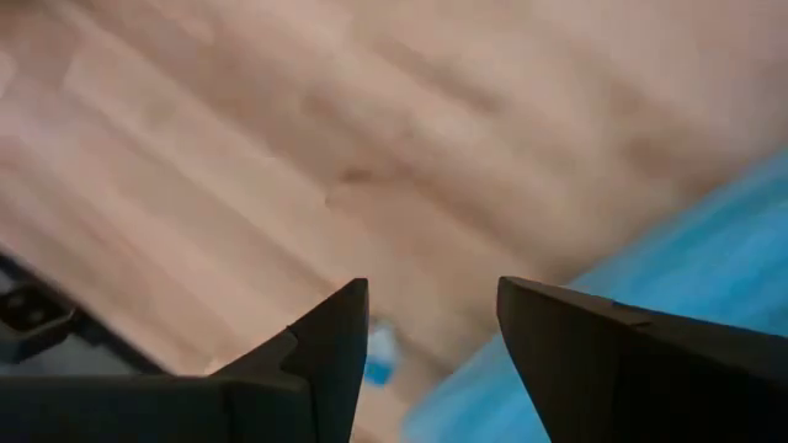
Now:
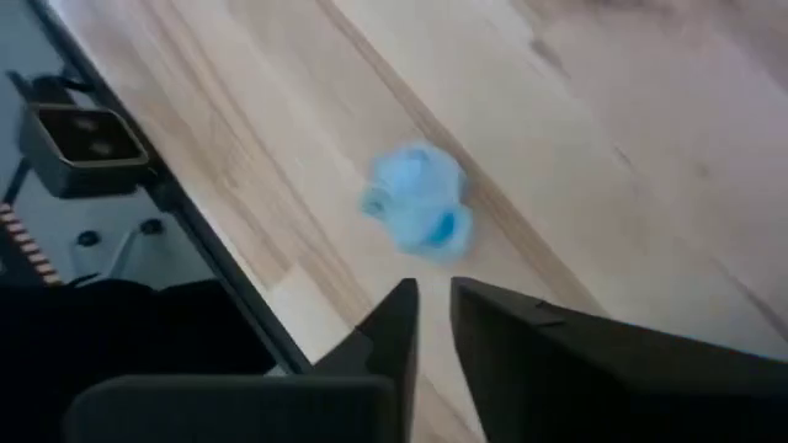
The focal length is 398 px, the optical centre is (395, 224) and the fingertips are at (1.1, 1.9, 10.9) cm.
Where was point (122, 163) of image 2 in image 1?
[53, 323]
